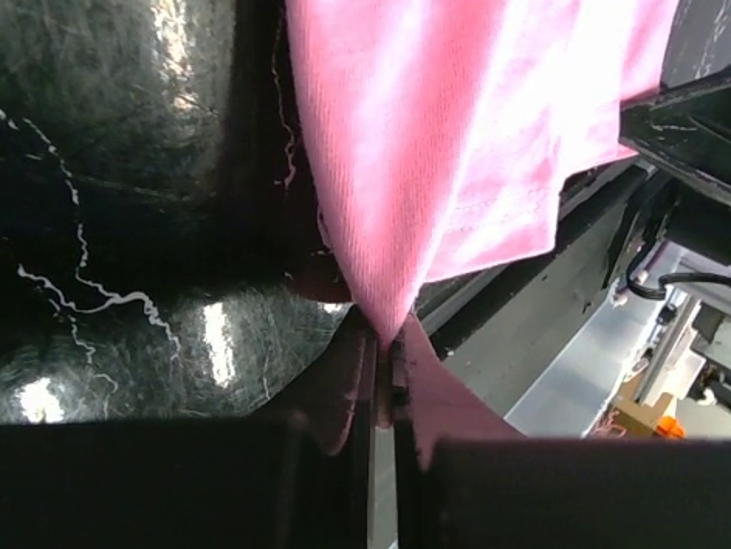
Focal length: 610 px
Q1. Work out which of the surface at (x=423, y=292) and the surface at (x=614, y=222) is closer to the camera.
A1. It's the surface at (x=423, y=292).

Q2. Work out which of the surface at (x=538, y=160) and the surface at (x=120, y=14) is closer to the camera.
A2. It's the surface at (x=120, y=14).

Q3. Work out which of the surface at (x=511, y=188) and the surface at (x=682, y=131) is closer to the camera.
A3. It's the surface at (x=511, y=188).

Q4. How far from the camera would you say the surface at (x=72, y=355) is?
A4. The depth is 10.7 centimetres.

